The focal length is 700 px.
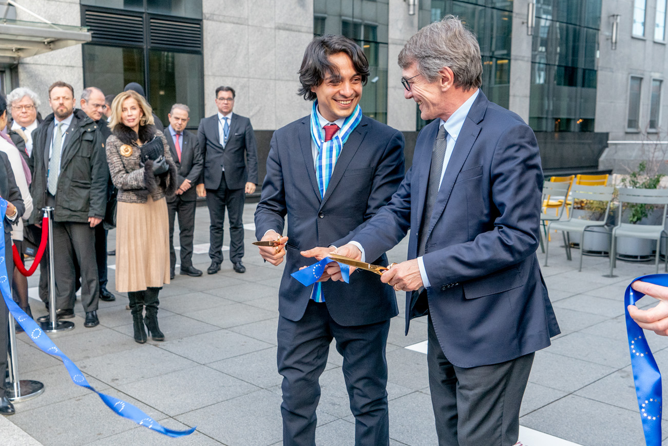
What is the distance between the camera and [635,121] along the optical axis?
32.3 meters

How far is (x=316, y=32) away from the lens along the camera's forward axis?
1830 centimetres

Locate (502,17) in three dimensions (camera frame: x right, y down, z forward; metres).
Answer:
(5.99, -7.28, 25.08)

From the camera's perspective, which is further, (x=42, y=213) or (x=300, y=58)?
(x=300, y=58)

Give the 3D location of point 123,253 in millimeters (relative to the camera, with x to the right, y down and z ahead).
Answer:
(-1695, 246, 5583)

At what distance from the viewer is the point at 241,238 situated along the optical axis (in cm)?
913

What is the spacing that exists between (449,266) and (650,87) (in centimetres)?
3430

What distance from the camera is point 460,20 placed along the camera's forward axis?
2487 millimetres

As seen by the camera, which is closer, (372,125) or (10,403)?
(372,125)

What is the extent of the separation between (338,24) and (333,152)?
17025 millimetres

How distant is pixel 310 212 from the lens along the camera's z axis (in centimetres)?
305

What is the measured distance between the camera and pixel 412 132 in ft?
71.1

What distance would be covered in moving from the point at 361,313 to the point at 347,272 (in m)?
0.30

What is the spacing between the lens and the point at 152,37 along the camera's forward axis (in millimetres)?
15355

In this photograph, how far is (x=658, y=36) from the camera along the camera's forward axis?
108 feet

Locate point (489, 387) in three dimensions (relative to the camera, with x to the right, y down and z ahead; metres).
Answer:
(0.54, 0.57, 2.41)

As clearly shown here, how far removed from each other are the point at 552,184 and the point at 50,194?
721 cm

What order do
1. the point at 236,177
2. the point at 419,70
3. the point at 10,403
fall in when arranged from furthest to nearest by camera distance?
the point at 236,177
the point at 10,403
the point at 419,70

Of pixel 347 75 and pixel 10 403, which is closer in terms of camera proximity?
pixel 347 75

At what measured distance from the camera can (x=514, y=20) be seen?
83.8ft

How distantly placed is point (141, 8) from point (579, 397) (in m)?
13.4

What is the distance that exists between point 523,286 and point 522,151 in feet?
1.53

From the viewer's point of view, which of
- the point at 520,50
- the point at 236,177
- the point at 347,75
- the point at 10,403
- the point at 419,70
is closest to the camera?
the point at 419,70
